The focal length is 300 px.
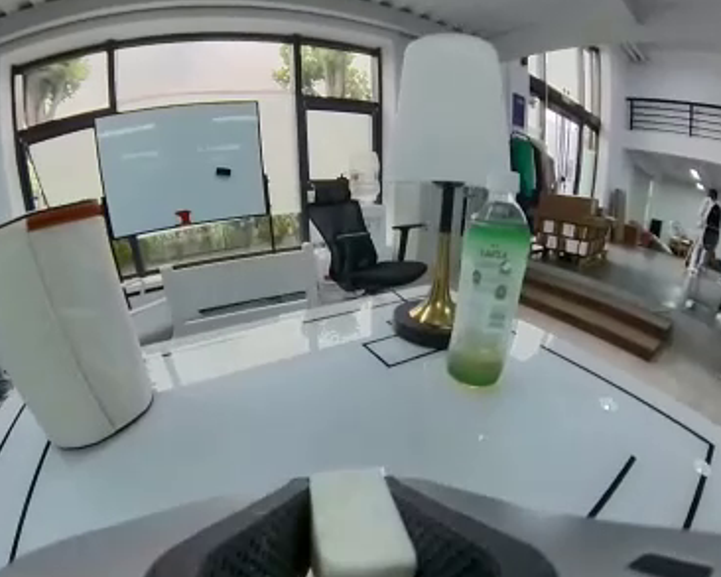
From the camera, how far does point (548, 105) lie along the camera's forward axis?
433.2 cm

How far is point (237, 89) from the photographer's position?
7.878 feet

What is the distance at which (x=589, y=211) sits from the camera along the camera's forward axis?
287.7 cm

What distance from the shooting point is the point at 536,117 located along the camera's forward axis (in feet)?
13.875

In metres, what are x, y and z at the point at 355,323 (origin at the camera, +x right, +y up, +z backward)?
(-0.008, -0.057, -0.477)

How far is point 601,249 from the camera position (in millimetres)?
3159

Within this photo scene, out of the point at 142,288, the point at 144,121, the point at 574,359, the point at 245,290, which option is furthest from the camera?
the point at 142,288

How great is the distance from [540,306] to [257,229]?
276.6cm

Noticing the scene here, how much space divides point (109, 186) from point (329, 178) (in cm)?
204.4

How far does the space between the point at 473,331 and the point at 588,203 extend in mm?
3674

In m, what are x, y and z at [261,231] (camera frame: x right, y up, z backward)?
(-0.961, 0.577, -2.820)

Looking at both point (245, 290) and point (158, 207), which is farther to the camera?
point (158, 207)

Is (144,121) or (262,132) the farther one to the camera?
(262,132)

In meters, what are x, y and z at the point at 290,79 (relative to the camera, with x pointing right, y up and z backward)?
(-0.624, 2.037, -2.586)

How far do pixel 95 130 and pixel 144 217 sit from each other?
2.386 ft

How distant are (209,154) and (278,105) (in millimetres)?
1039

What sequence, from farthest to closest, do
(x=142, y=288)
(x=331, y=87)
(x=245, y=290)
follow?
1. (x=331, y=87)
2. (x=142, y=288)
3. (x=245, y=290)

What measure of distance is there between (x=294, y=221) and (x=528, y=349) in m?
2.894

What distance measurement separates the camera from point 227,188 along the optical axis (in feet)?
6.969

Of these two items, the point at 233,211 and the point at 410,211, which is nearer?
the point at 233,211

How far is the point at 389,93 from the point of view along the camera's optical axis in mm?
2943

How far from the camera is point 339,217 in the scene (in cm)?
225.4

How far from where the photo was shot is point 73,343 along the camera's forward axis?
19.5 cm
